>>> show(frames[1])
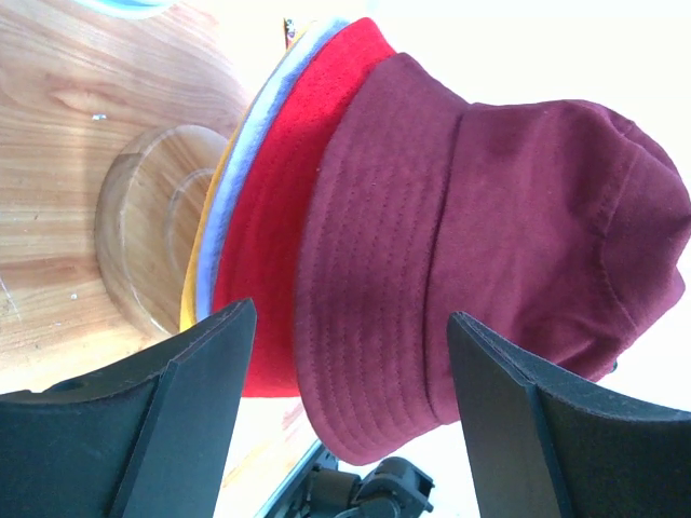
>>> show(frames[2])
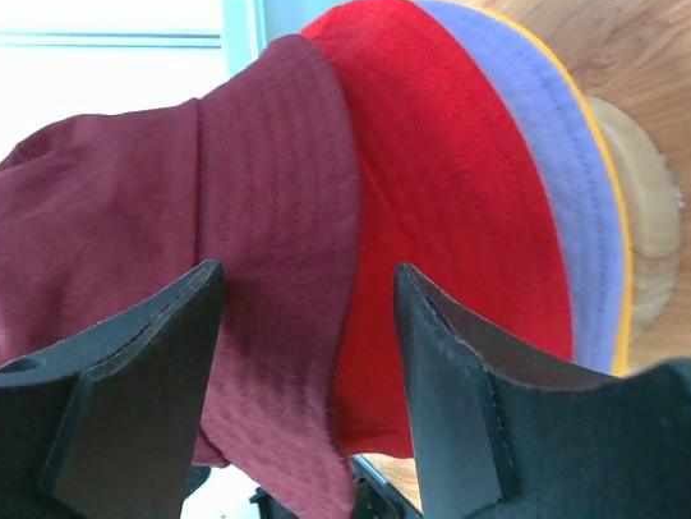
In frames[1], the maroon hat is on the right.
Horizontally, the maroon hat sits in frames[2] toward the left.
